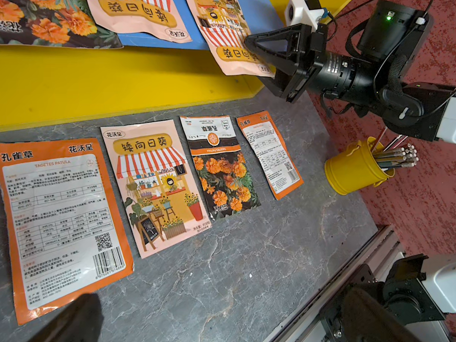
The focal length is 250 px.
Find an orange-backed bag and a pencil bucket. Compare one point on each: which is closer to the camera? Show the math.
Orange-backed bag: at (67, 235), depth ~ 27.5 cm
Pencil bucket: at (353, 171), depth ~ 57.3 cm
Compare the depths: 27.5 < 57.3
Closer to the camera: orange-backed bag
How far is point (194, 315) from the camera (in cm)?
31.9
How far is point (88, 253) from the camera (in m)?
0.279
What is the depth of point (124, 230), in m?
0.309
